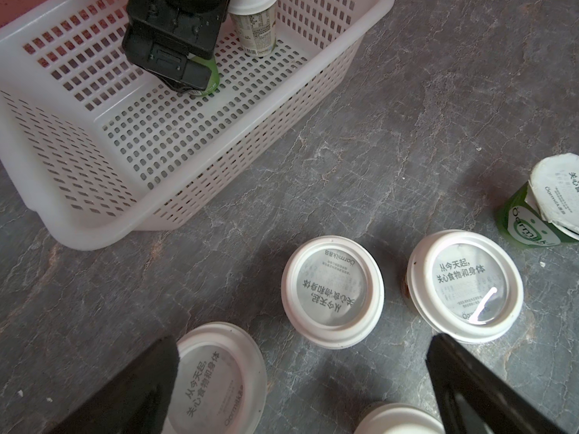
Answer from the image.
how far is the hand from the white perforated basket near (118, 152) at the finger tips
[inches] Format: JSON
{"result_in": 13.0}

